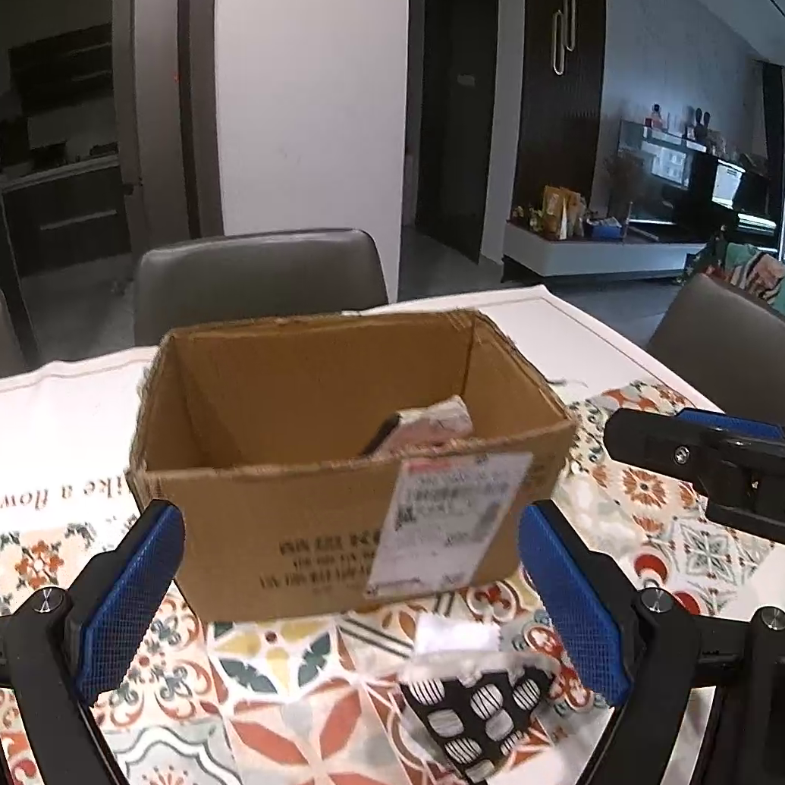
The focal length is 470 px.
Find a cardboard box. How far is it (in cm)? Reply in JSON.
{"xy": [257, 419], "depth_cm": 35.1}
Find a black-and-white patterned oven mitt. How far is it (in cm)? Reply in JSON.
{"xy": [476, 703], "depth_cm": 18.5}
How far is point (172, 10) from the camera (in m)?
0.963
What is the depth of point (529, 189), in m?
2.402
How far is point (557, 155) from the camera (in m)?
2.328
